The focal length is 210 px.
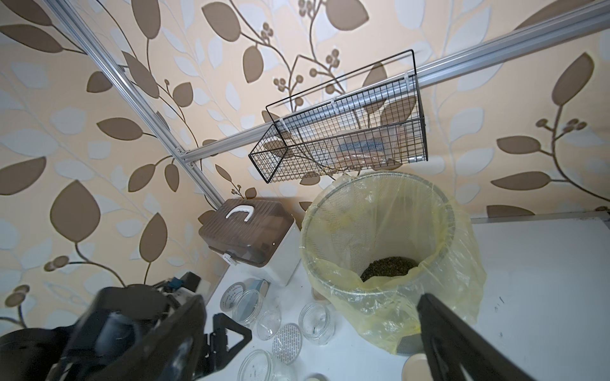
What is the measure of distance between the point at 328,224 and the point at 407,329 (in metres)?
0.26

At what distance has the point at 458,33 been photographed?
1.292 feet

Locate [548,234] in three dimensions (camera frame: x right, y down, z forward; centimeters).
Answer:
(55.0, 10.4, 49.1)

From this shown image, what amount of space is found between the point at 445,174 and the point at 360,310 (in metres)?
0.44

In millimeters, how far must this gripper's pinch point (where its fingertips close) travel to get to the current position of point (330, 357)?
526

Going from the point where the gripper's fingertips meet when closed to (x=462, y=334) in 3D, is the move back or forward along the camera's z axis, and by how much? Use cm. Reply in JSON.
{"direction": "back", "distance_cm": 2.5}

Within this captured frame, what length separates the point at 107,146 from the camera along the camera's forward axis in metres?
0.69

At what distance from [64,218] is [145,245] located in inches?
8.54

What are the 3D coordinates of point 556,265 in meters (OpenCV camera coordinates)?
(0.513, 0.154, 0.444)

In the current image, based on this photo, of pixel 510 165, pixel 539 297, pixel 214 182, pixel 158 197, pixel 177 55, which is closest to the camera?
pixel 539 297

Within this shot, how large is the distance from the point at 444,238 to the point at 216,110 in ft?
2.26

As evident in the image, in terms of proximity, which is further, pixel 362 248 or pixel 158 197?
pixel 158 197

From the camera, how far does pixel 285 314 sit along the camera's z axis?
63.9 cm

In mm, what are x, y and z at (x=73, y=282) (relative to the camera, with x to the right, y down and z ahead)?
(-658, 247, 592)

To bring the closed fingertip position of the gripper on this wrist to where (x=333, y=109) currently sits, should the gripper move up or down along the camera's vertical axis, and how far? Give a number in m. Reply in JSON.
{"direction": "up", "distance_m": 0.228}

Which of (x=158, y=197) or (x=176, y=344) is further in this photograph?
(x=158, y=197)

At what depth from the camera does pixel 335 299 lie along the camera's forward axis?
31.1cm

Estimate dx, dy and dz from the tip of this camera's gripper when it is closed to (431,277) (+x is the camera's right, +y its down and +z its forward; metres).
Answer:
(0.151, 0.056, 0.172)

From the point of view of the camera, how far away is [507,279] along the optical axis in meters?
0.46

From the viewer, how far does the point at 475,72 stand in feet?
1.39

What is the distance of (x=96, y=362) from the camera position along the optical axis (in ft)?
0.78

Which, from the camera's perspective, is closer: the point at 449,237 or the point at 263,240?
the point at 449,237

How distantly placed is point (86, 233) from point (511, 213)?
119.6cm

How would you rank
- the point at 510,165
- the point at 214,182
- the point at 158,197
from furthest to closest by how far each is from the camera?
the point at 214,182 > the point at 158,197 > the point at 510,165

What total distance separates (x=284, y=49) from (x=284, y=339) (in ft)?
2.29

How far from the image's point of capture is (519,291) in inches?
17.32

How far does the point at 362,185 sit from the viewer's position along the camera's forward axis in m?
0.49
